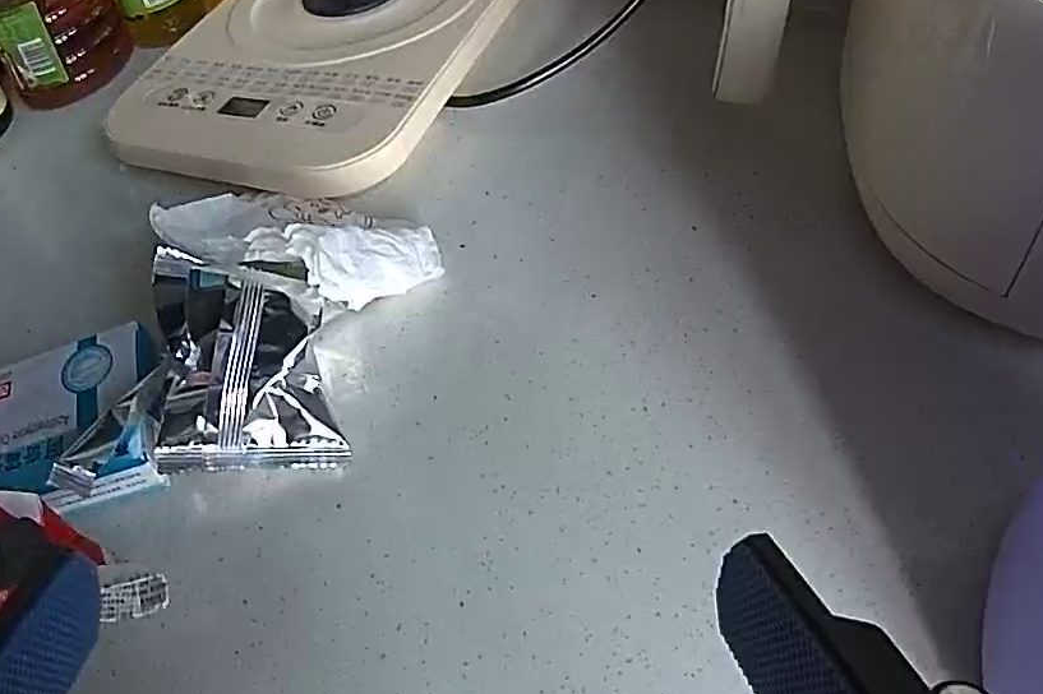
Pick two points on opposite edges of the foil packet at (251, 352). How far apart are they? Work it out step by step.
Physical size ~ 6.2 cm
Edge pixels: (251, 278), (252, 466)
Apparent size = sqrt((252 - 251)**2 + (466 - 278)**2) = 188 px
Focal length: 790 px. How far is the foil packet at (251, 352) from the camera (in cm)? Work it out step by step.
Depth = focal length * physical size / apparent size = 790 * 6.2 / 188 = 26.1 cm
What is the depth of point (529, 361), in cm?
27.3
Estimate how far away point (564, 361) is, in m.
0.270
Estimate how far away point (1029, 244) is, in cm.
19.8
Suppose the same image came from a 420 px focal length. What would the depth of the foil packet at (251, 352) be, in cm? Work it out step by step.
Depth = focal length * physical size / apparent size = 420 * 6.2 / 188 = 13.9 cm
